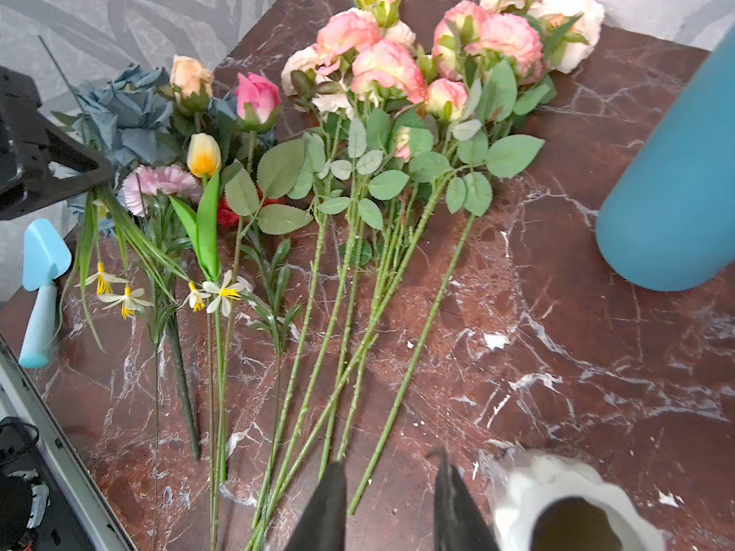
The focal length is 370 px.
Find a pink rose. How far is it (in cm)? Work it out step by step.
Location: (383, 66)
Edge pixels: (352, 67), (421, 73)
Apparent span = √((421 - 352)² + (73 - 67)²) = 69 px
Real span ≈ 7.2 cm
Depth = focal length · real span / apparent span = 370 · 7.2 / 69 = 38.6 cm
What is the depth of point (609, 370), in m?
0.306
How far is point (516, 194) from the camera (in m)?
0.381
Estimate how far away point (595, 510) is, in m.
0.138
